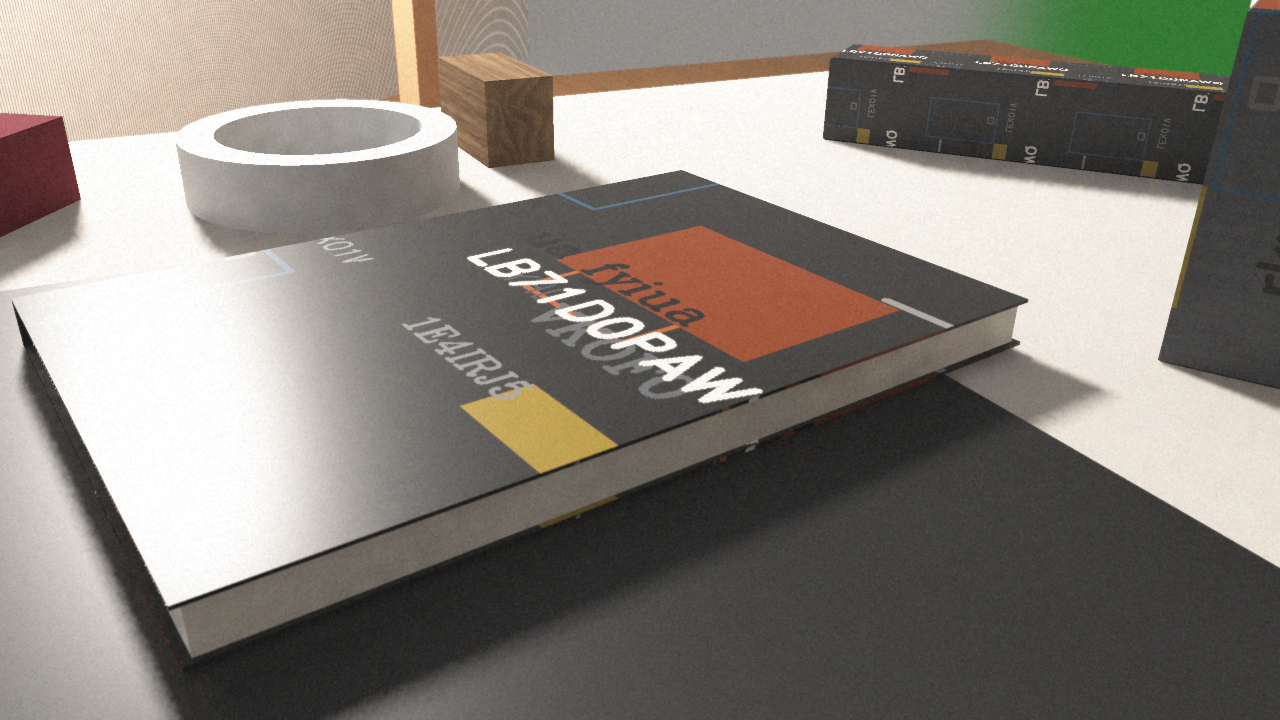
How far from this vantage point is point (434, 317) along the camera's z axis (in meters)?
0.264

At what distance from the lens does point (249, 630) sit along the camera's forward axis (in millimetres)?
175

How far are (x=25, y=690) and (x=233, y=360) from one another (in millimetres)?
91

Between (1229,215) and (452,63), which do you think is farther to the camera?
(452,63)

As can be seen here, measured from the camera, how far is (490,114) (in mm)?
432

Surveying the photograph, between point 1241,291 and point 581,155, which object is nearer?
point 1241,291

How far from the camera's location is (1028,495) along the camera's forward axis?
0.219 m

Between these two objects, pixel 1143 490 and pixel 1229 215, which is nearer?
pixel 1143 490

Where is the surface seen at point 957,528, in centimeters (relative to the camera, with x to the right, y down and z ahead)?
(6.3, 3.3, 20.8)

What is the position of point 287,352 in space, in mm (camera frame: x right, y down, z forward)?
(-82, -2, 244)

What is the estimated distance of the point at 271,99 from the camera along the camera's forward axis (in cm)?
375.7

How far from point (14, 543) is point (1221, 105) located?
437 millimetres

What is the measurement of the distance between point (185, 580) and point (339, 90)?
4.180 meters

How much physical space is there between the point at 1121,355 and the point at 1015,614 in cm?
12.8

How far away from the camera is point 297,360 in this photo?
0.241 metres

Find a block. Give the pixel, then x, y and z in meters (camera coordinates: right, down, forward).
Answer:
(498, 108), at (-0.058, -0.103, 0.432)

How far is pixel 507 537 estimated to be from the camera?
201 mm

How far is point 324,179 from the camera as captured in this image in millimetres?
357
